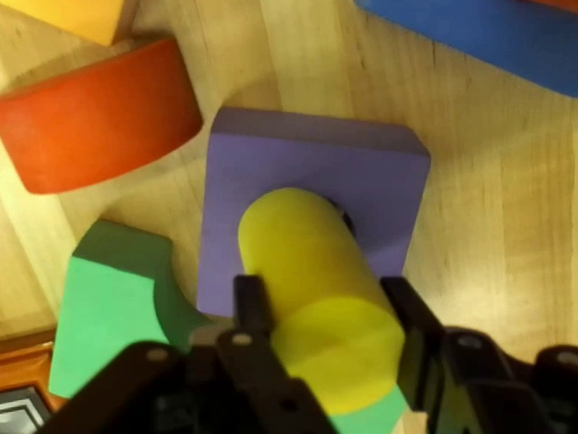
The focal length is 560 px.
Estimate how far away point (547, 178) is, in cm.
22.5
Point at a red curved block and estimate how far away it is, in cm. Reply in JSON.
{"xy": [88, 125], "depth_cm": 19.3}
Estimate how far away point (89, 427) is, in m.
0.095
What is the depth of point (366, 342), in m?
0.142
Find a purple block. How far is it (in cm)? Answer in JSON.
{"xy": [359, 162], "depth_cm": 19.5}
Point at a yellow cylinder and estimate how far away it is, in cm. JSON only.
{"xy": [338, 335], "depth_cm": 14.2}
